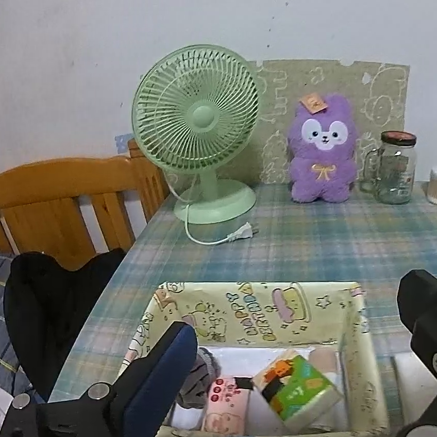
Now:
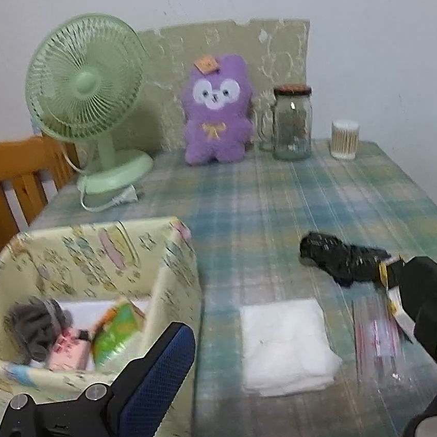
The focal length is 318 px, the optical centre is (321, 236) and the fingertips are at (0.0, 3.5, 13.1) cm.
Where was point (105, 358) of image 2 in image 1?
[294, 411]
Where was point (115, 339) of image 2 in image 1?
[304, 393]
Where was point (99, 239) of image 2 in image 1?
[271, 297]
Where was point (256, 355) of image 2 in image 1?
[419, 398]
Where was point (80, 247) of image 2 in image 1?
[246, 302]
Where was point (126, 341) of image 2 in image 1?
[318, 395]
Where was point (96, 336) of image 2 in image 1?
[271, 388]
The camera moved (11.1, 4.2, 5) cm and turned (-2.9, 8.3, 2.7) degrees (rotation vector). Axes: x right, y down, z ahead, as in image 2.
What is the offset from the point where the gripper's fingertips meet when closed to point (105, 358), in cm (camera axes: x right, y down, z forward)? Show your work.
In image 1: (294, 411)
Lens distortion: too large to triangulate
Depth ≈ 18.2 cm
Right of the camera ≈ -16.0 cm
Down from the camera ≈ 9.0 cm
From the fingertips = (right, down, depth) - fingertips = (-16.0, 9.0, 18.2) - (0.0, 3.5, 13.1) = (-16.0, 5.5, 5.1) cm
Between the fingers? no
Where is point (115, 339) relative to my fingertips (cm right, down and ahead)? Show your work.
In image 1: (304, 393)
Lens distortion: too large to triangulate
Depth ≈ 19.2 cm
Right of the camera ≈ -15.4 cm
Down from the camera ≈ 7.7 cm
From the fingertips = (right, down, depth) - fingertips = (-15.4, 7.7, 19.2) - (0.0, 3.5, 13.1) = (-15.4, 4.2, 6.1) cm
Between the fingers? no
